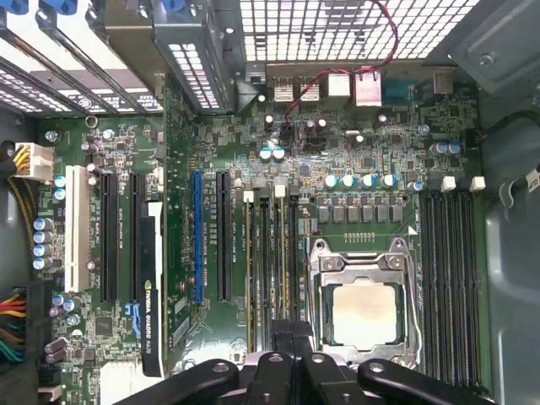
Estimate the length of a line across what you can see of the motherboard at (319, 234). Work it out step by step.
Actual span ≈ 30.7 cm
Opposite edges: (50, 245), (481, 228)
Apparent span = sqrt((481 - 50)^2 + (245 - 228)^2) = 431 px
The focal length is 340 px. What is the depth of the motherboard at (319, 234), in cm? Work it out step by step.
Depth = focal length * actual span / apparent span = 340 * 30.7 / 431 = 24.2 cm
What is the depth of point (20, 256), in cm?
22.6
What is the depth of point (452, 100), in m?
0.24
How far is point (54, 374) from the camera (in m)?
0.23
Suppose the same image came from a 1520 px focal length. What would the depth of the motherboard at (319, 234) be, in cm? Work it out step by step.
Depth = focal length * actual span / apparent span = 1520 * 30.7 / 431 = 108.3 cm
